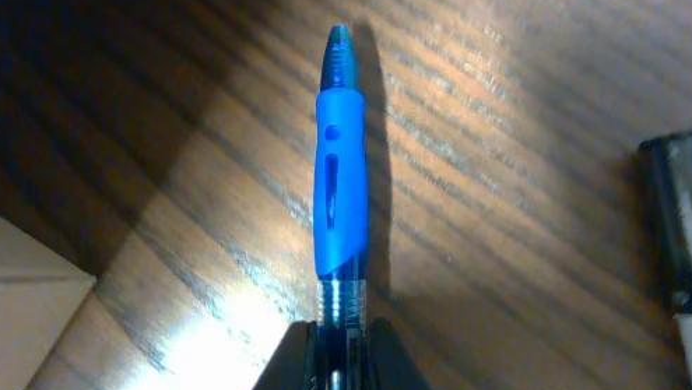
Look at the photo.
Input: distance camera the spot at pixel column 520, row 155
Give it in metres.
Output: 0.110 m
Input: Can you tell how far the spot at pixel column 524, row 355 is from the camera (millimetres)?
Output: 103 mm
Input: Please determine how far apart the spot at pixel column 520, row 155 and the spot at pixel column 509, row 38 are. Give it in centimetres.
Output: 3.1 cm
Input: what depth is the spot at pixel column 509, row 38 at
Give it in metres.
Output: 0.115 m
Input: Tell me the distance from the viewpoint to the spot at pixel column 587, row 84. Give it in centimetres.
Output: 11.2 cm
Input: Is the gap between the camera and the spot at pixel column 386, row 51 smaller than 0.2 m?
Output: Yes
